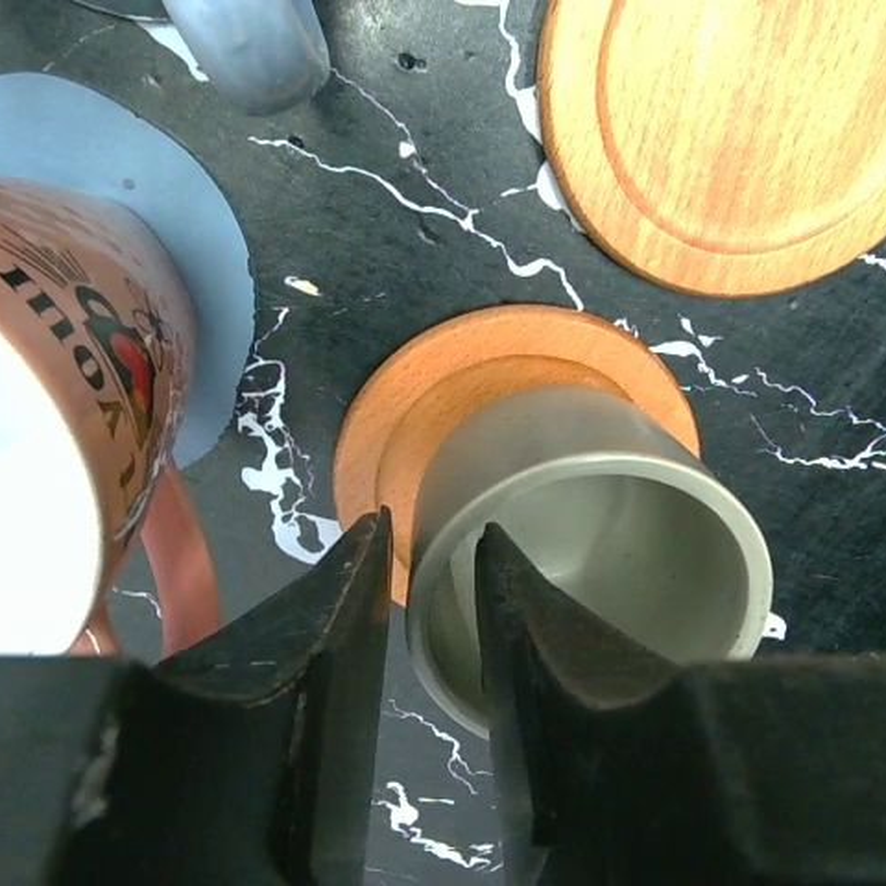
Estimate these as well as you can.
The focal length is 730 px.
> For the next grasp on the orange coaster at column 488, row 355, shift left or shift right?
right
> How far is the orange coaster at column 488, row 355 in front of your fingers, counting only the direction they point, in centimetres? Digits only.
3.9
